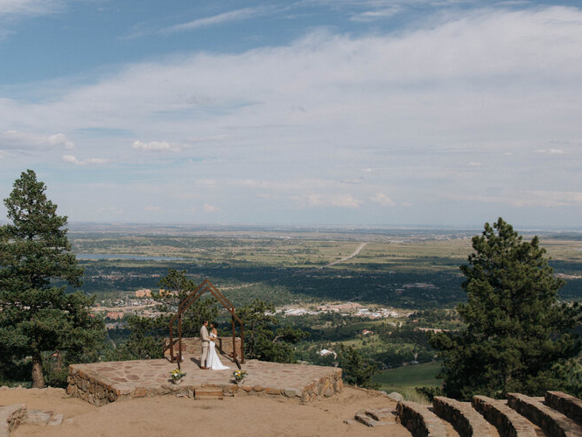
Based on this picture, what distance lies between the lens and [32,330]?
24.1 meters

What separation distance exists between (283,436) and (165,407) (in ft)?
12.7

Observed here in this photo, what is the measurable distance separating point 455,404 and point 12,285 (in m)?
19.8

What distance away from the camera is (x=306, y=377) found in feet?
60.0

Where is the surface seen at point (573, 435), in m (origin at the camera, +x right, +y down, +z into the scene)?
(6.09, 4.77, 13.06)

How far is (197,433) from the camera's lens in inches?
513

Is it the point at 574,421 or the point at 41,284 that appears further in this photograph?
the point at 41,284

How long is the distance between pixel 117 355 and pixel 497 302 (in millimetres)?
22087

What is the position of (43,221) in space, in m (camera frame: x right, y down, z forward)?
(-12.61, 0.15, 25.84)

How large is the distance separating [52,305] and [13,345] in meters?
2.69

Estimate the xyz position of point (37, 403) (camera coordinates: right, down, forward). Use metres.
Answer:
(-8.08, 5.90, 16.19)

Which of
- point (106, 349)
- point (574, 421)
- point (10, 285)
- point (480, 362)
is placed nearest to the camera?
point (574, 421)

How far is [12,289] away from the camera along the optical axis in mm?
24359

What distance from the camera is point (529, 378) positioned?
27.5 m

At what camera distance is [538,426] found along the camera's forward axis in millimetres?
15117

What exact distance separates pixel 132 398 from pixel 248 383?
12.2 feet

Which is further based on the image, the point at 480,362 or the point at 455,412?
the point at 480,362

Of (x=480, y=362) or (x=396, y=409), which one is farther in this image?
(x=480, y=362)

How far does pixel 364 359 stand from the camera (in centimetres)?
3692

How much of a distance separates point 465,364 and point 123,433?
21.0m

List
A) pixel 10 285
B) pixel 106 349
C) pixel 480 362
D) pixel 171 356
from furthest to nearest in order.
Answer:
1. pixel 106 349
2. pixel 480 362
3. pixel 10 285
4. pixel 171 356

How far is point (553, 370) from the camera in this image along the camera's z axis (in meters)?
28.5

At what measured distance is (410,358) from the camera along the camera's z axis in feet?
234
